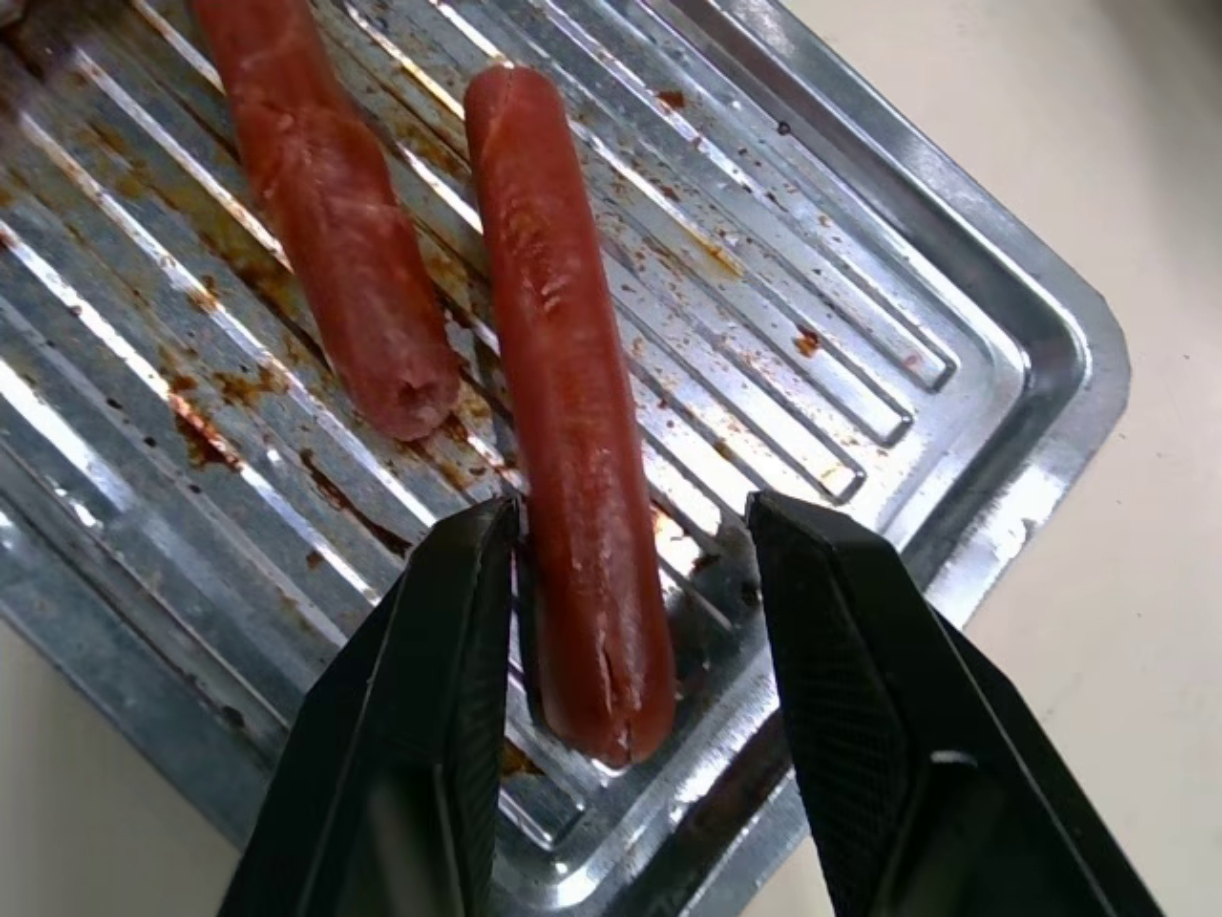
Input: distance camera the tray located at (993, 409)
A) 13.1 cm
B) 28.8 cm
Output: A)
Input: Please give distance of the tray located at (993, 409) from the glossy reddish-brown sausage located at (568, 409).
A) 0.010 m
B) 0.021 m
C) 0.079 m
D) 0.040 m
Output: C)
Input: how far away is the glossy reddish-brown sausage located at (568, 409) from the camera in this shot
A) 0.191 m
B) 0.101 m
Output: B)
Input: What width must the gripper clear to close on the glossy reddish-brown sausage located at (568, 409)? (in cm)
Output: 1.7 cm.
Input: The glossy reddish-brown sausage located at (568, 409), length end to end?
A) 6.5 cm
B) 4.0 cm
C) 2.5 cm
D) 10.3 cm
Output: D)
